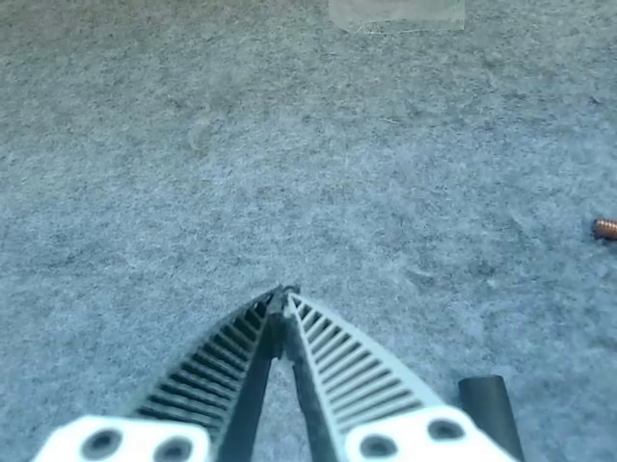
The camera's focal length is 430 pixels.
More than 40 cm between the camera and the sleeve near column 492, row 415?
no
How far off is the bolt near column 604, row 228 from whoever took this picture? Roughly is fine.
around 21 cm
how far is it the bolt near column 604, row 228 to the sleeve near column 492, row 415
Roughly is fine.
around 11 cm
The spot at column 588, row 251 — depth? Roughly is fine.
around 21 cm
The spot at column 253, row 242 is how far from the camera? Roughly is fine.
around 23 cm
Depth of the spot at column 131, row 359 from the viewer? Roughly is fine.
around 21 cm
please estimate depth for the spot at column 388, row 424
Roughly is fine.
around 8 cm
